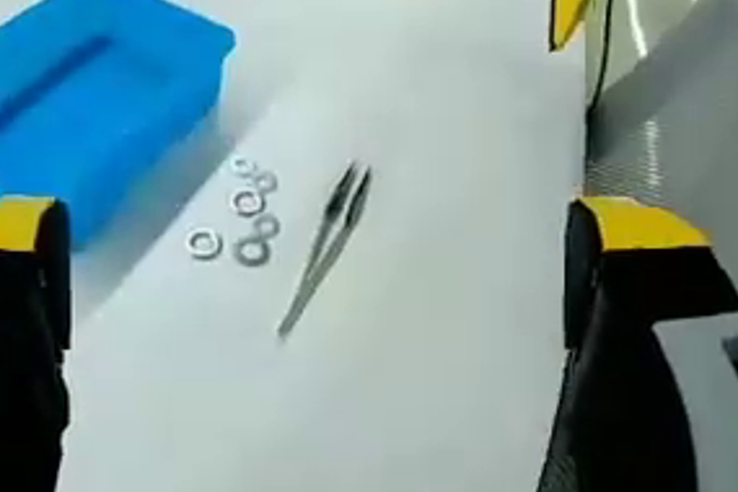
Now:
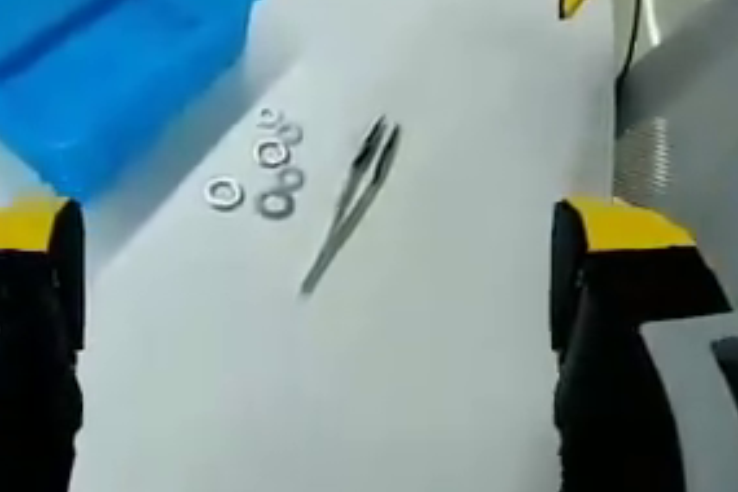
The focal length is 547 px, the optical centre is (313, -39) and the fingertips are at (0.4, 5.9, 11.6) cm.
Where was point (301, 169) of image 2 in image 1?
[276, 217]
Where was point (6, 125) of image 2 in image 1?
out of view
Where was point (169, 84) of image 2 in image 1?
[147, 137]
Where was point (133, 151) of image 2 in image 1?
[115, 204]
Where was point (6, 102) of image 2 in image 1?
out of view
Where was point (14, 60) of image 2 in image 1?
out of view
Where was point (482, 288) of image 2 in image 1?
[455, 324]
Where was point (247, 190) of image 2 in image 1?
[225, 239]
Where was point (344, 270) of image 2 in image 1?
[320, 313]
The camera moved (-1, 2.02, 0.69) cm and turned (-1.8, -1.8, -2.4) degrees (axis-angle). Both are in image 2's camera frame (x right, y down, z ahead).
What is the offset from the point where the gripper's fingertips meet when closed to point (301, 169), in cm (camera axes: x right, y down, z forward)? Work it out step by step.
Match in image 1: (276, 217)
Lens distortion: too large to triangulate
Depth by eye ≈ 26.6 cm
Right of the camera ≈ -0.6 cm
Down from the camera ≈ 10.7 cm
From the fingertips = (right, down, depth) - fingertips = (-0.6, 10.7, 26.6) - (0.4, 5.9, 11.6) = (-1.0, 4.8, 15.0) cm
Between the fingers? no
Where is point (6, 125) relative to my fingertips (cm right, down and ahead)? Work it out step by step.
Match in image 1: out of view, so can't triangulate
Depth by eye ≈ 20.0 cm
Right of the camera ≈ -13.1 cm
Down from the camera ≈ 7.0 cm
From the fingertips = (right, down, depth) - fingertips = (-13.1, 7.0, 20.0) - (0.4, 5.9, 11.6) = (-13.5, 1.1, 8.4) cm
Between the fingers? no
